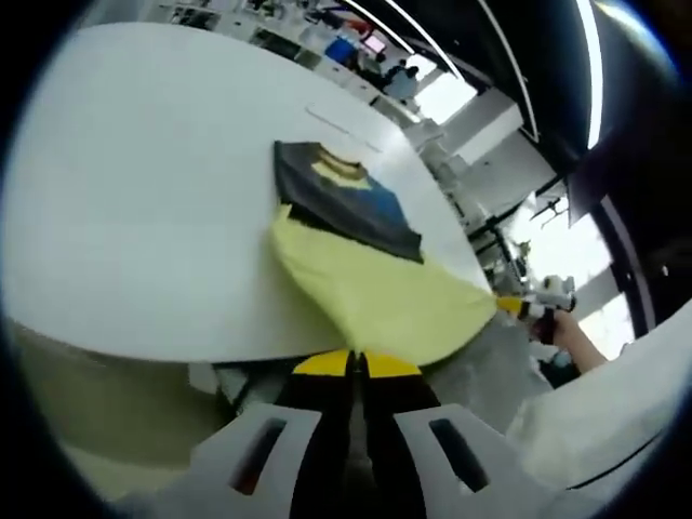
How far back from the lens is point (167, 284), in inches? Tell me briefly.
From the viewpoint of this photo, point (167, 284) is 5.9 in away.
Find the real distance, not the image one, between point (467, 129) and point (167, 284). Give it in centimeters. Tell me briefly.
The estimated distance from point (167, 284) to point (467, 129) is 484.6 cm.
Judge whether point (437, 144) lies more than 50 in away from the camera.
Yes
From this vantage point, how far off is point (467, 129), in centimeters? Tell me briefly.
In this image, the depth of point (467, 129) is roughly 359.0 cm.
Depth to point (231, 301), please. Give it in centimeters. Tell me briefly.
In this image, the depth of point (231, 301) is roughly 19.1 cm.
